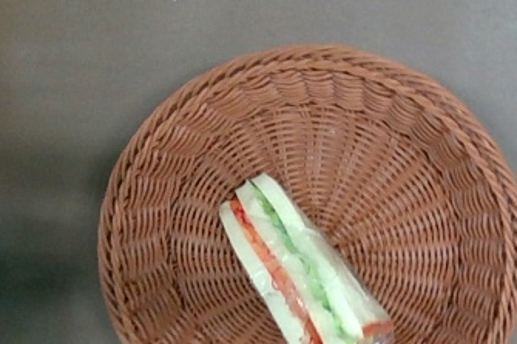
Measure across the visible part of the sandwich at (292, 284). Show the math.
True span ≈ 5.6 cm
Opposite edges: (267, 305), (334, 250)
Apparent span = √((334 − 267)² + (305 − 250)²) = 87 px
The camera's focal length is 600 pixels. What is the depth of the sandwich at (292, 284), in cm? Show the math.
Depth = focal length × true span ÷ apparent span = 600 × 5.6 ÷ 87 = 38.6 cm
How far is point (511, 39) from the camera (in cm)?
41.4
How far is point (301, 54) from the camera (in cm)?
36.7
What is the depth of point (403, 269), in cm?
44.8
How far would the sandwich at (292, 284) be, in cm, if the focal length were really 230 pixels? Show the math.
Depth = focal length × true span ÷ apparent span = 230 × 5.6 ÷ 87 = 14.8 cm
